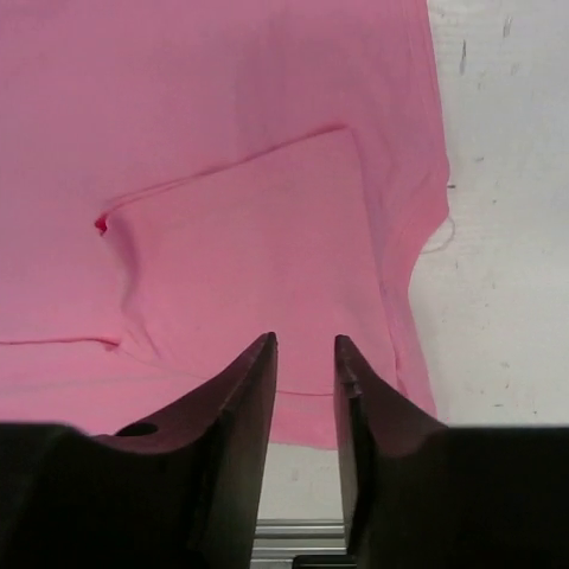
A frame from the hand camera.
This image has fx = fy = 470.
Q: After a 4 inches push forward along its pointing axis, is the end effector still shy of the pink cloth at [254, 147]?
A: Yes.
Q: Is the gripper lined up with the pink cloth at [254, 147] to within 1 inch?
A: No.
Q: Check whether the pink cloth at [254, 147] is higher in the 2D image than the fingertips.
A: Yes.
